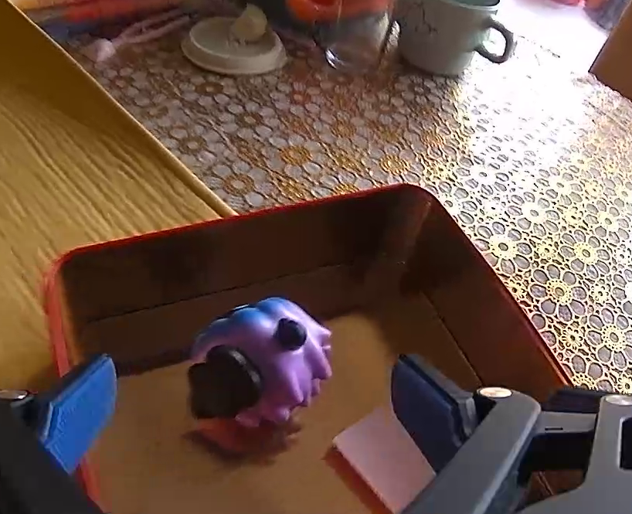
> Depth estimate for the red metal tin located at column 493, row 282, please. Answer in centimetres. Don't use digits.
Twenty-five centimetres.
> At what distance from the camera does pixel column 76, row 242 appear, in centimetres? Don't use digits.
Thirty centimetres.
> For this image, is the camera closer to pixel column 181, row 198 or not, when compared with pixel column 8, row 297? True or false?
False.
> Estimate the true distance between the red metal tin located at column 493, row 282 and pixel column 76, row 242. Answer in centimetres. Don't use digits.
Twenty-two centimetres.
